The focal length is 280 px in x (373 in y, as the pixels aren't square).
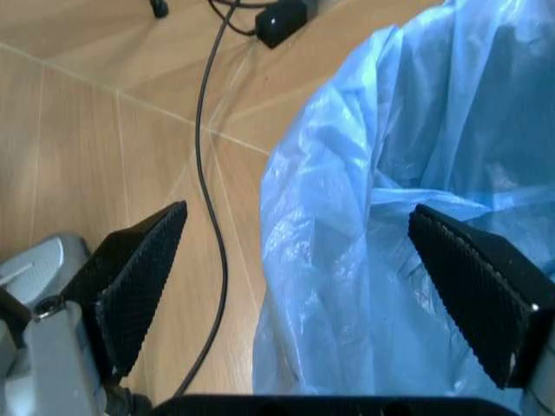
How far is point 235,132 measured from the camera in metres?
0.447

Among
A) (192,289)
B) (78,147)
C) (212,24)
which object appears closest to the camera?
(192,289)

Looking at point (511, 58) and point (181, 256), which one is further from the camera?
point (181, 256)

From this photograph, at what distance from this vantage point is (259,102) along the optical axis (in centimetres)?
46.9

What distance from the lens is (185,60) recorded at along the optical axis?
1.716 feet

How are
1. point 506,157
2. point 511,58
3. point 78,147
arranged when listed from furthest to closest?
point 78,147, point 506,157, point 511,58

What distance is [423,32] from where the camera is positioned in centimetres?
13.0

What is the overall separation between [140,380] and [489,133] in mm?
364

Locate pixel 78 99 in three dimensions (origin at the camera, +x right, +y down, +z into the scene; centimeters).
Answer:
(-35.7, -14.6, 49.7)

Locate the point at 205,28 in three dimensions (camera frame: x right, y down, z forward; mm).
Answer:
(-144, -269, 557)

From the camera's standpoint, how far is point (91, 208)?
403mm

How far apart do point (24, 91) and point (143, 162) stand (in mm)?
296

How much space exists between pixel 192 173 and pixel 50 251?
184 mm

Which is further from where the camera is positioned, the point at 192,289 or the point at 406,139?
the point at 192,289

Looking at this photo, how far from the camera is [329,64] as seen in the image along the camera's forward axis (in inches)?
19.49

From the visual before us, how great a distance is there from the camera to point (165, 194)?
40.7cm

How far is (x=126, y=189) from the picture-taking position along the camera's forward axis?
1.355ft

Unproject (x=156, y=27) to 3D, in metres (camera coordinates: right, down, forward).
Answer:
(-0.246, -0.276, 0.568)

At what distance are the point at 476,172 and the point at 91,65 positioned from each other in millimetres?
630

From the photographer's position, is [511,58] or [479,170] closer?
[511,58]

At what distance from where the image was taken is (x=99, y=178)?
42.5 centimetres

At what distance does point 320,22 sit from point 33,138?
1.749 ft

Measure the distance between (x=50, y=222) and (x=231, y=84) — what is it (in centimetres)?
31.7
